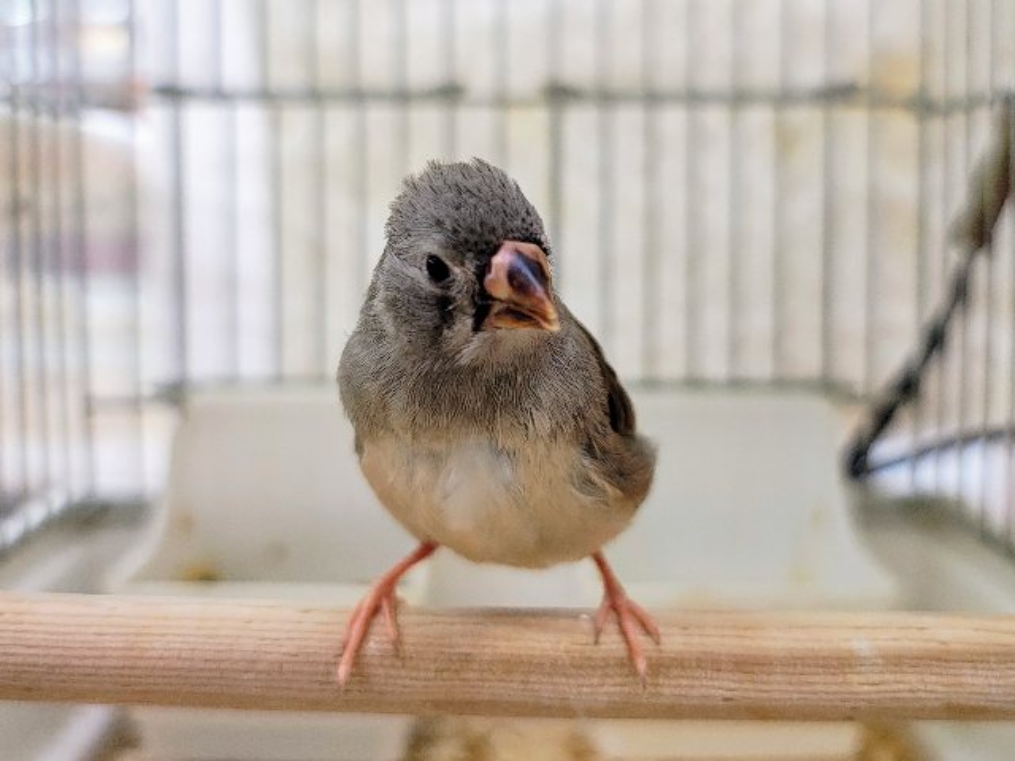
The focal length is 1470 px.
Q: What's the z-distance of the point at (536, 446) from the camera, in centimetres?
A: ~17.3 cm.
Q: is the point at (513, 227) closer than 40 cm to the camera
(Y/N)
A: Y.
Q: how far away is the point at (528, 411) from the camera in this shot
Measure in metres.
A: ~0.173 m.
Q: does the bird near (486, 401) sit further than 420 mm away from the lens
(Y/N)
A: N.
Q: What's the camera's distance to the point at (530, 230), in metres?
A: ~0.165 m.
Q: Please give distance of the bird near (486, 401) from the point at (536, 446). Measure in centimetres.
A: ~0.8 cm.
